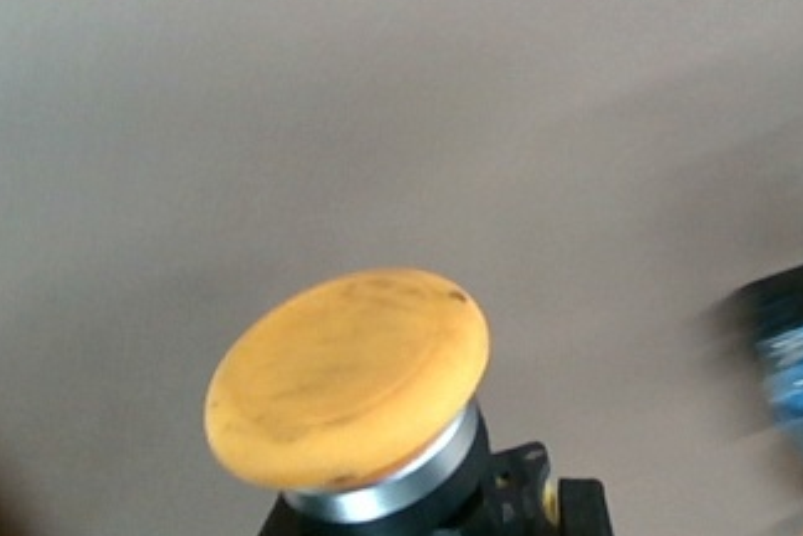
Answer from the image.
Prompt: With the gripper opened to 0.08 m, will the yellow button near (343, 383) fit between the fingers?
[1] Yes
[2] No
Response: 1

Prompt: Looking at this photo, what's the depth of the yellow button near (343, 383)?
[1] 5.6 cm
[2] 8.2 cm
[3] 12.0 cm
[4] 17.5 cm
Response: 3

